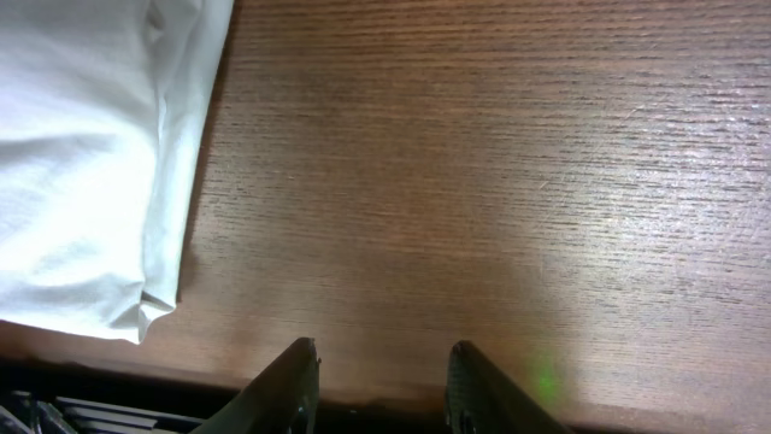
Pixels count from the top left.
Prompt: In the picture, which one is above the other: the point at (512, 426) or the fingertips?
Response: the fingertips

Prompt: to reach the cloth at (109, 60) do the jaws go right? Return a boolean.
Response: false

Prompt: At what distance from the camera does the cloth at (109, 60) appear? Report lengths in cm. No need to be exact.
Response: 14

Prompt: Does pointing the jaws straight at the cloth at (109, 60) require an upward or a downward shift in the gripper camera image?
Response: up

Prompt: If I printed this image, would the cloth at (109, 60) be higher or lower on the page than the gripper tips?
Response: higher

